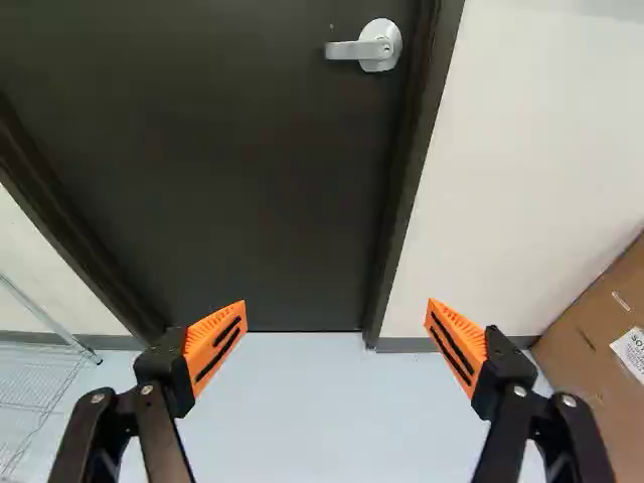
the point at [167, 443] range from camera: 0.084 meters
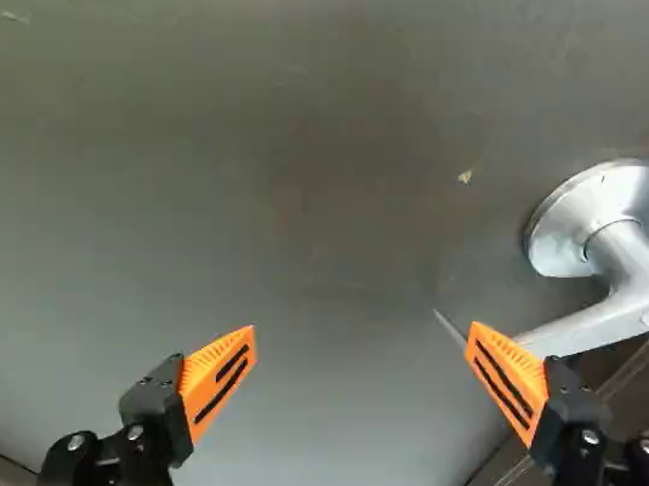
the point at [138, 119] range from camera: 0.168 meters
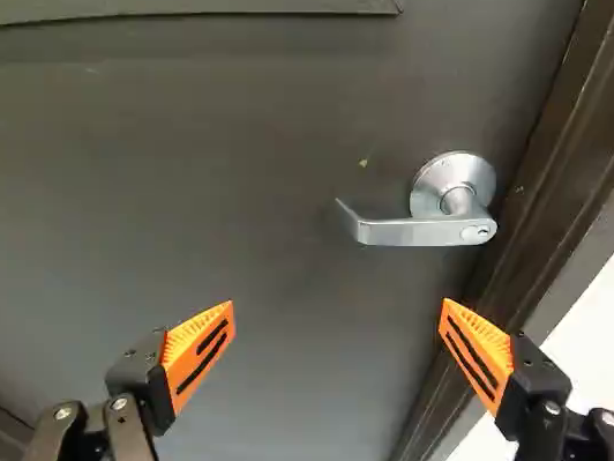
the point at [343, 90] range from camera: 0.231 meters
